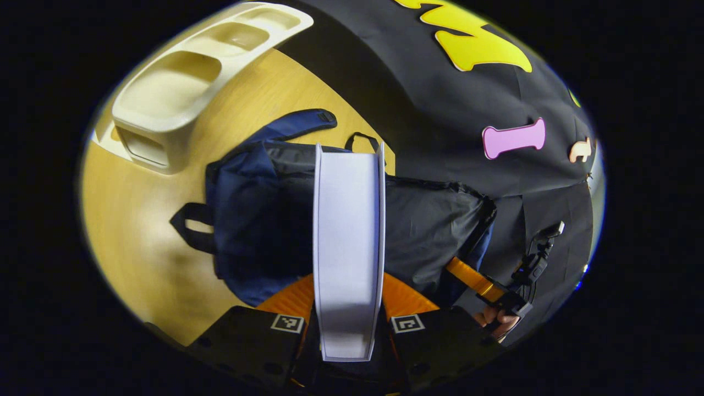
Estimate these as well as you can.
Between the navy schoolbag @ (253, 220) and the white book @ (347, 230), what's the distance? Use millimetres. 170 millimeters
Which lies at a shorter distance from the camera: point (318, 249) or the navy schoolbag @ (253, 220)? Point (318, 249)
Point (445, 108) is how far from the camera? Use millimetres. 331 millimeters
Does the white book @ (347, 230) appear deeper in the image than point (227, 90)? No
